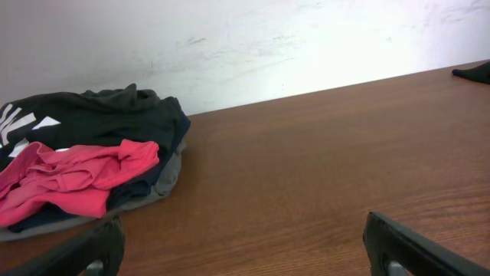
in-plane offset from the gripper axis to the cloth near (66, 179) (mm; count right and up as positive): (-214, -101)
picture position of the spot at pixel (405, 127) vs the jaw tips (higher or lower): higher
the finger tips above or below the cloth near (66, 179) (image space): below
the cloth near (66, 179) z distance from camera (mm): 296
